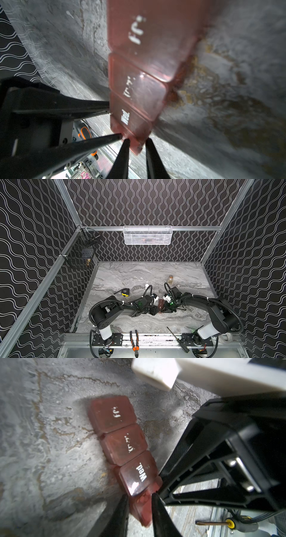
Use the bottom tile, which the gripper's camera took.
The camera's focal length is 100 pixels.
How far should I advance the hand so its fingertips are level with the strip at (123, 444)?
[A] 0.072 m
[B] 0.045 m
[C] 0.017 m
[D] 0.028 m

C

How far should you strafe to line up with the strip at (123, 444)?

Left 0.014 m.

